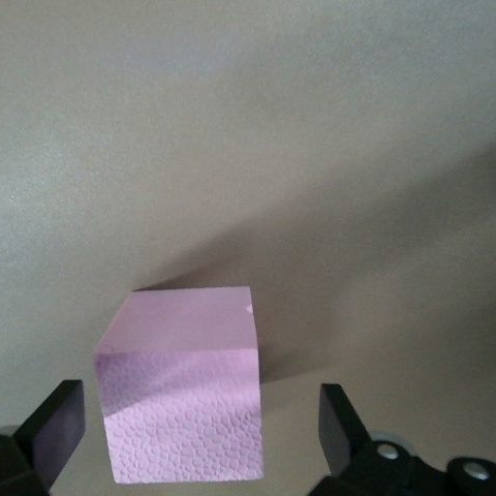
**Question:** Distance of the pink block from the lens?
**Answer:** 5.5 inches

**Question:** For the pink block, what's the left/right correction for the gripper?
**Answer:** 0.3 inches to the left

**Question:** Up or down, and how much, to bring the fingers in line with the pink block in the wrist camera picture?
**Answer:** 1.1 inches up

